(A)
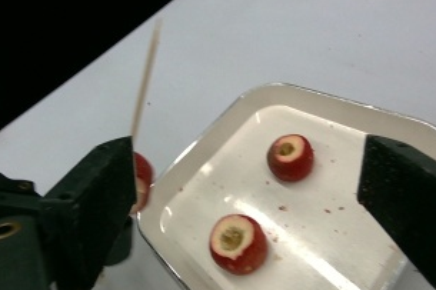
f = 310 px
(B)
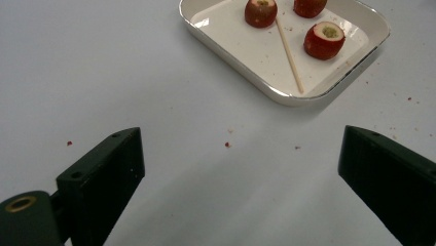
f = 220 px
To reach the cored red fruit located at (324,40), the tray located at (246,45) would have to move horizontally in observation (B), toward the right.
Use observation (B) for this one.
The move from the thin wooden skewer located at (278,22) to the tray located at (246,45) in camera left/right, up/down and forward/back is 1.3 inches to the left, 1.1 inches down and 0.7 inches back.
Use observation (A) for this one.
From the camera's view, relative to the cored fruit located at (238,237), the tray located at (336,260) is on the right.
